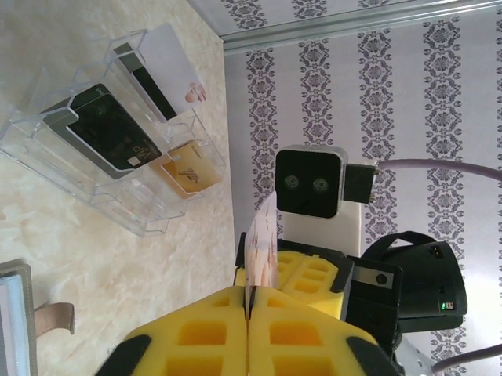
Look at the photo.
Which way, leftward or rightward in the camera's view, must the dark card at <110, 133> be slid to knock into the gold card at <188, 168>? Answer: rightward
Shove the gold card at <188, 168> toward the dark card at <110, 133>: does it go right or left in this picture? Answer: left
Swinging the camera left or right: which one points it more at the white striped card at <165, 70>? Answer: left
With y measured upward from the image's bottom edge, which of the gold card at <188, 168> or the white striped card at <165, 70> comes first when sorting by y ascending? Answer: the gold card
Working up from the photo's lower edge, would the white striped card at <165, 70> be met sooner than the gold card at <188, 168>? Answer: no
